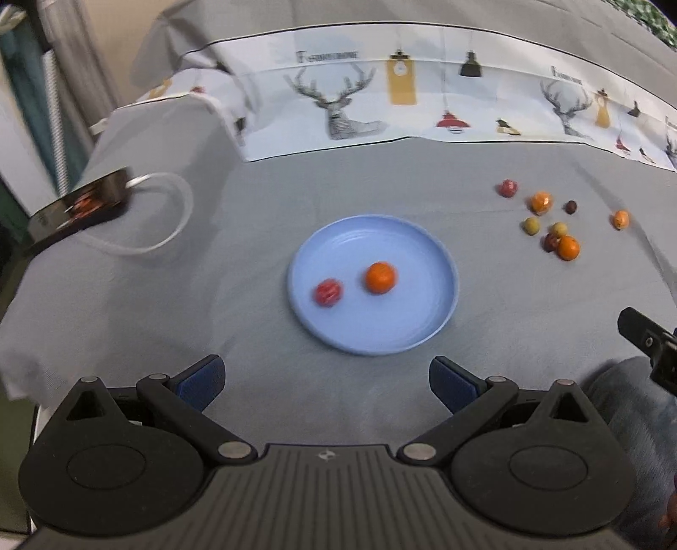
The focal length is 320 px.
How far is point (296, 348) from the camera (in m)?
0.342
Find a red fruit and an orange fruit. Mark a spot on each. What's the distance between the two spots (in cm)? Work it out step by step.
Red fruit: pixel (330, 291), depth ≈ 35.6 cm
Orange fruit: pixel (381, 276), depth ≈ 35.9 cm
Offset in the image plane ≈ 6.2 cm
Depth offset = 35.9 − 35.6 = 0.3 cm
Straight-line distance = √(offset in the image plane² + depth offset²) = √(6.2² + 0.3²) = 6.2 cm
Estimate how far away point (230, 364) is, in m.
0.330
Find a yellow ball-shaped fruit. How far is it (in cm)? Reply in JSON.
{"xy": [532, 226], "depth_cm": 40.5}
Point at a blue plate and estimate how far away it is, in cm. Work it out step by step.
Pixel: (365, 323)
Edges: (287, 285), (458, 285)
Size in pixels = 458 − 287 = 171 px
Physical size ≈ 20.0 cm
Distance = focal length × physical size / size in pixels = 320 × 20.0 / 171 = 37.4 cm
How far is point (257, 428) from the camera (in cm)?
29.5
